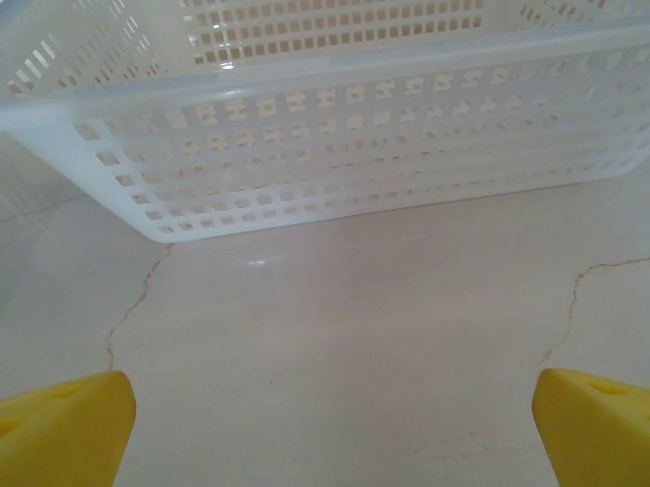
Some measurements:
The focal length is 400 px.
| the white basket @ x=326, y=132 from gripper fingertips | 4 inches |
